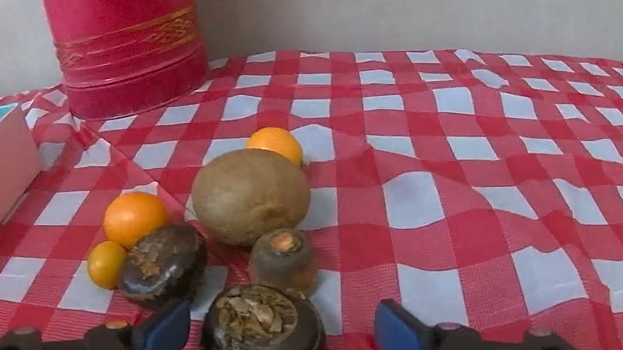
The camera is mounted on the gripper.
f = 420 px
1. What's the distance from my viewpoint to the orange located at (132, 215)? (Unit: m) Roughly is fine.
0.20 meters
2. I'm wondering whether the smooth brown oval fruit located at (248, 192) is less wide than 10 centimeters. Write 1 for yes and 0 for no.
1
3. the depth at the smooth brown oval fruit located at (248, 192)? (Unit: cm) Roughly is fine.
19 centimeters
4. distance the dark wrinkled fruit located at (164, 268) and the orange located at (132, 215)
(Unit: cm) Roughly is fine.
4 centimeters
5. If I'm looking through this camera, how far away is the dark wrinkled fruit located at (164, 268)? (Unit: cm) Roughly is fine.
17 centimeters
